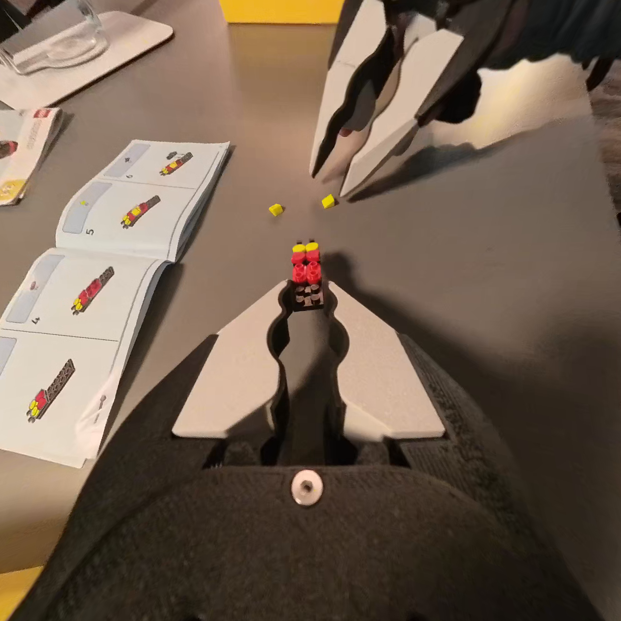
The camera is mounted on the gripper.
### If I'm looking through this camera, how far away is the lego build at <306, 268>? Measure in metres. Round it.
0.15 m

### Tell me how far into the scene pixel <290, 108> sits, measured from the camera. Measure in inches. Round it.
11 in

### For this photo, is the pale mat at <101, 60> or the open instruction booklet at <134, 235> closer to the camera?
the open instruction booklet

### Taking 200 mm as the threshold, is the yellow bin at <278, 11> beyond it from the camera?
yes

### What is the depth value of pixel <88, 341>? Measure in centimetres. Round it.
16 cm

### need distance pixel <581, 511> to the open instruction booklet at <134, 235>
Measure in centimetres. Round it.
31 cm

